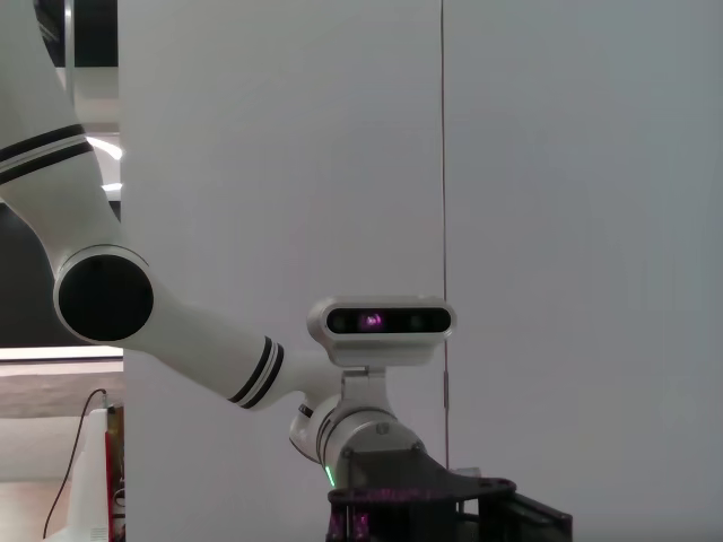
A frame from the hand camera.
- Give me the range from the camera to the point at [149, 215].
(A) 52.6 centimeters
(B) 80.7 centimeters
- B
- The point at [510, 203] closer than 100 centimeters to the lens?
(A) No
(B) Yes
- B
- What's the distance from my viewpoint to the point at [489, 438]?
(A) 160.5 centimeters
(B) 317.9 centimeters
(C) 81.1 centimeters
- C
